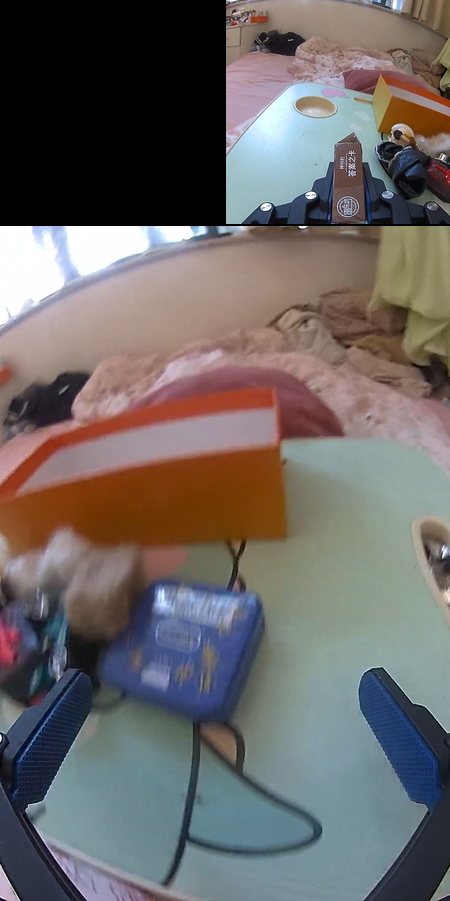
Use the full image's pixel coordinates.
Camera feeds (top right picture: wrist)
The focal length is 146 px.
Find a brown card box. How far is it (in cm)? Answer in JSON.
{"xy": [348, 180], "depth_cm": 8.7}
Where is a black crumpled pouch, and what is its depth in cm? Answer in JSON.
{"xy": [408, 172], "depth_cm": 16.4}
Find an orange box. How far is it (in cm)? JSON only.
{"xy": [422, 118], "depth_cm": 24.9}
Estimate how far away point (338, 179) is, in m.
0.09
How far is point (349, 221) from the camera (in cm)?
6.8
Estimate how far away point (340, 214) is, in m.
0.07
